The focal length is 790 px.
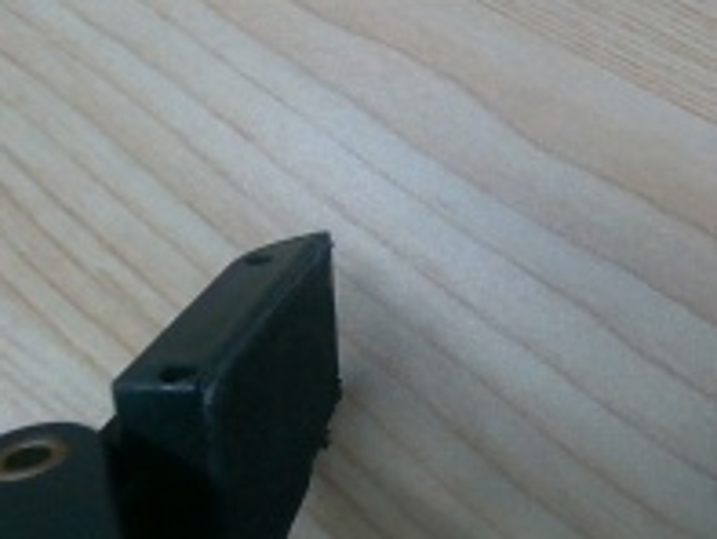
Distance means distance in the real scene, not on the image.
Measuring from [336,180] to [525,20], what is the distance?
0.044 m

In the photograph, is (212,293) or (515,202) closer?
(212,293)

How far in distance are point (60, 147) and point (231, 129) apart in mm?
27

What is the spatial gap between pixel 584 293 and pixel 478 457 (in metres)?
0.027

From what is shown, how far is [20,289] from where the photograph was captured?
12.5 cm

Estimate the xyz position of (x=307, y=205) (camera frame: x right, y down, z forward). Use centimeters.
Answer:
(-0.7, -1.0, 12.3)

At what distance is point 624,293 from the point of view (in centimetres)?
10.7

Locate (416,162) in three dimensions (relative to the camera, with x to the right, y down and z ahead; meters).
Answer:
(0.009, -0.017, 0.124)

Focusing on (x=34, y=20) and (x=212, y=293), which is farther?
(x=34, y=20)

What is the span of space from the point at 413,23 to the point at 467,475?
0.078 m

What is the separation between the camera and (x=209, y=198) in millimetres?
127

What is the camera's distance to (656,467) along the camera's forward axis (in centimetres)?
9.5

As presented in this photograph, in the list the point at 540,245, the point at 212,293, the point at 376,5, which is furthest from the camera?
the point at 376,5

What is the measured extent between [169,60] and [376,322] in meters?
0.063

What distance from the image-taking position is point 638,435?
0.321 ft

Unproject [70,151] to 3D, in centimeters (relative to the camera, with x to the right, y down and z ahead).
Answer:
(-4.4, -1.9, 13.6)

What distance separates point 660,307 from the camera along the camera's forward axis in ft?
0.344

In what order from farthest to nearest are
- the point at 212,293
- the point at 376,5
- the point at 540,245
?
the point at 376,5, the point at 540,245, the point at 212,293

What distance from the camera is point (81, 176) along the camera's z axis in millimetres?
133

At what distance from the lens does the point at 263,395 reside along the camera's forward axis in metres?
0.077

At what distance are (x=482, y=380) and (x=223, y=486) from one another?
45 millimetres

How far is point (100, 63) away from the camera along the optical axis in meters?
0.144

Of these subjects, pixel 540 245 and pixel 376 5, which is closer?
pixel 540 245
